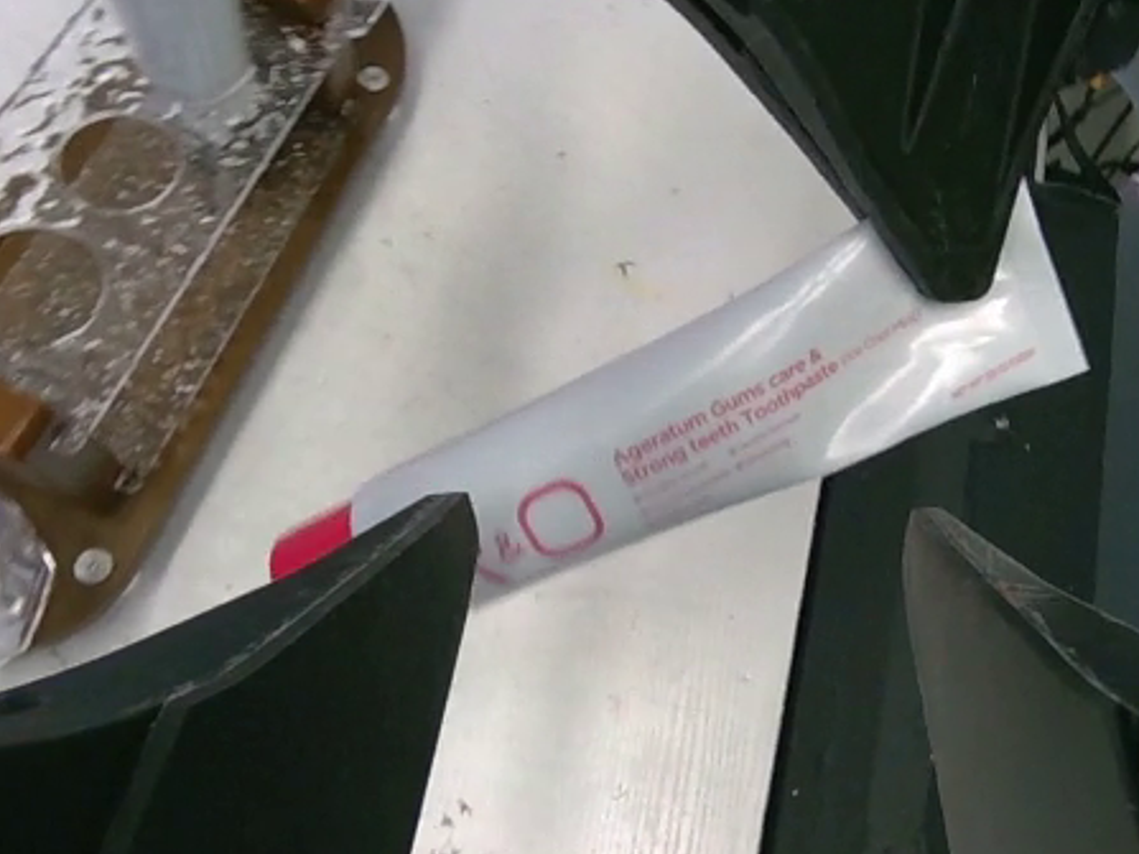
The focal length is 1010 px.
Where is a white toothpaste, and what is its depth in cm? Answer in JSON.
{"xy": [829, 363], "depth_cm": 18.6}
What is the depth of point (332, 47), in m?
0.343
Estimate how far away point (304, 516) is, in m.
0.383
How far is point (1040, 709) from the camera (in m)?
0.086
